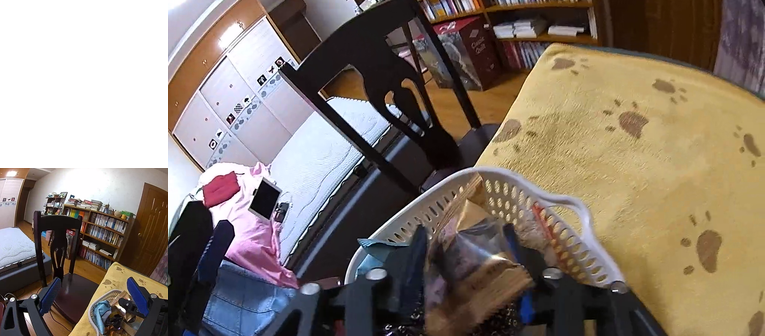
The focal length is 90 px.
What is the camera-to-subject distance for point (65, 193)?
88.04 inches

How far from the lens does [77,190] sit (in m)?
2.009

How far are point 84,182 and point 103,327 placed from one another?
2669 millimetres

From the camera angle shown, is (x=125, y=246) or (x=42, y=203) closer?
(x=125, y=246)

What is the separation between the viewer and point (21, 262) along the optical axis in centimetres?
86.8

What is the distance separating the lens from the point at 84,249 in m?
2.000

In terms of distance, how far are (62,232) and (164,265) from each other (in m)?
1.589

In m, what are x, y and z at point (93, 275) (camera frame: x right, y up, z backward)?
(0.171, -0.445, -1.619)

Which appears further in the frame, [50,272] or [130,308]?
[50,272]

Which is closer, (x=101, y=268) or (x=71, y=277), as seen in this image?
(x=71, y=277)

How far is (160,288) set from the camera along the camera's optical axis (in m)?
0.392

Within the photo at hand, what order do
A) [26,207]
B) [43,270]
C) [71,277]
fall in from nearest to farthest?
[43,270], [71,277], [26,207]

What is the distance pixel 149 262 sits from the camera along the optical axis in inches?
56.67

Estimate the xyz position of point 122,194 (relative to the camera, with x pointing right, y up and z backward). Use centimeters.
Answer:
(76.5, 122.6, -143.9)

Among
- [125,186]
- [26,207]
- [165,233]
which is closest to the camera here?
[165,233]

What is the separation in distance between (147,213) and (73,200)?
1.648 meters

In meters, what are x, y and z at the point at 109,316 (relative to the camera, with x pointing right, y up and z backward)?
(0.061, -0.166, -0.174)

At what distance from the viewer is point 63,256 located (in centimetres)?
70.3

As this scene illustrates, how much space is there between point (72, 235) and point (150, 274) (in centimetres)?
183.9

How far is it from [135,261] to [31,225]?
4285mm

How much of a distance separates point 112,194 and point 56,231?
169.0cm

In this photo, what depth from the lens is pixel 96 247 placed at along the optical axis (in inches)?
71.59

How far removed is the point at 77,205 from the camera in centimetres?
182.3
